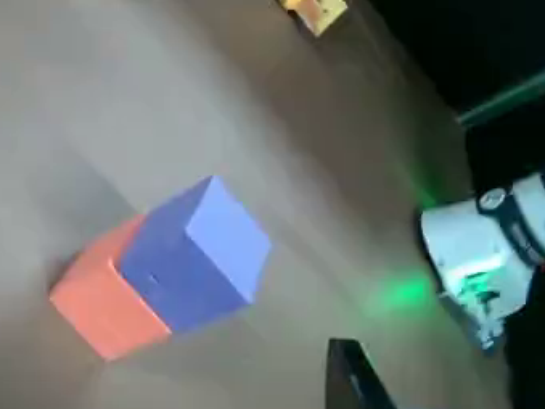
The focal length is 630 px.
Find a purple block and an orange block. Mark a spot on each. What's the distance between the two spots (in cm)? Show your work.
Purple block: at (195, 258), depth ~ 34.7 cm
Orange block: at (94, 297), depth ~ 39.1 cm
Difference in the image plane ~ 7.0 cm
Depth difference = 39.1 - 34.7 = 4.4 cm
Straight-line distance = sqrt(difference in the image plane**2 + depth difference**2) = sqrt(7.0**2 + 4.4**2) = 8.3 cm
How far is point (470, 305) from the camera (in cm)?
92.8
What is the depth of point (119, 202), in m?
0.502
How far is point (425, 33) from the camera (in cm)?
147.1
